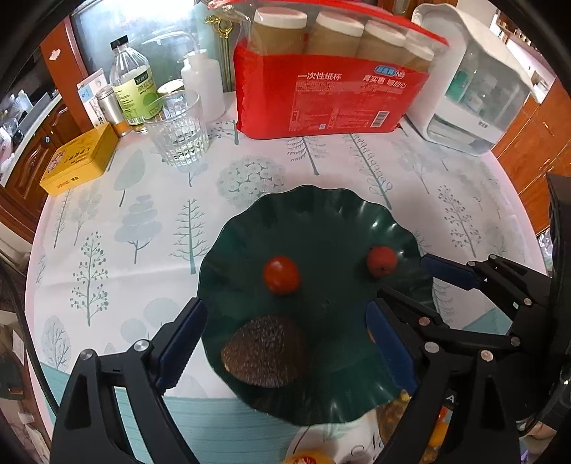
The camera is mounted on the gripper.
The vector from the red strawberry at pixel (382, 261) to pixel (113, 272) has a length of 30.6 centimeters.
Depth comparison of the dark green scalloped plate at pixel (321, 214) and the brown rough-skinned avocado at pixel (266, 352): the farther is the dark green scalloped plate.
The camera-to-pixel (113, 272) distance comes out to 20.8 centimeters.
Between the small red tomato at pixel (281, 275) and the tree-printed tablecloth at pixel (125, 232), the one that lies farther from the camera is the tree-printed tablecloth.
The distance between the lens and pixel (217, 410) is 16.1 centimeters.
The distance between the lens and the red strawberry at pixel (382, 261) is 19.9 centimeters.
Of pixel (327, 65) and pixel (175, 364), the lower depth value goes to pixel (175, 364).
